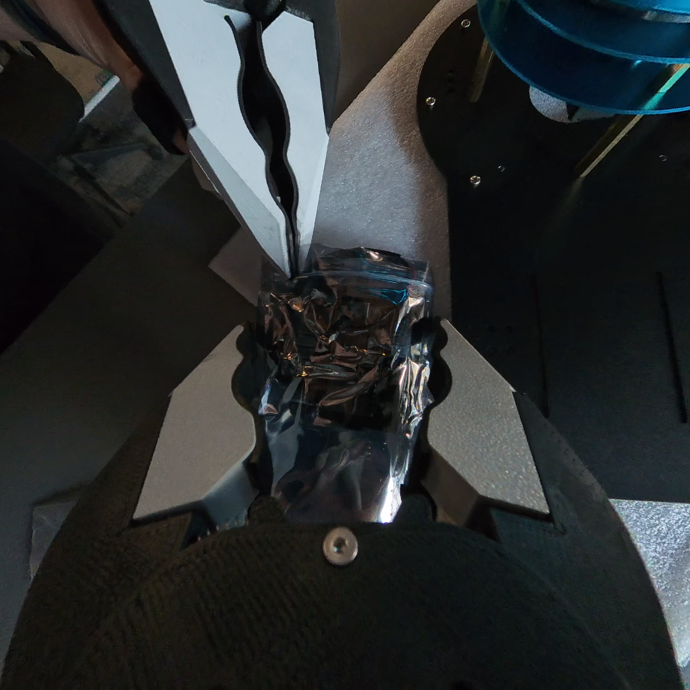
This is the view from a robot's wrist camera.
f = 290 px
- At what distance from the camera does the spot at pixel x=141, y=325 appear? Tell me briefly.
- I'd estimate 17.4 cm.
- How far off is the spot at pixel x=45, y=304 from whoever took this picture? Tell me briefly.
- Maybe 20.6 cm.
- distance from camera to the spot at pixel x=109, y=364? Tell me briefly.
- Estimated at 17.2 cm.
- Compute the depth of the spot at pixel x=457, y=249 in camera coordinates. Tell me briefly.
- 14.8 cm or so.
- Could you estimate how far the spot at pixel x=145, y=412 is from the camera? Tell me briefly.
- The camera is 16.3 cm from the spot at pixel x=145, y=412.
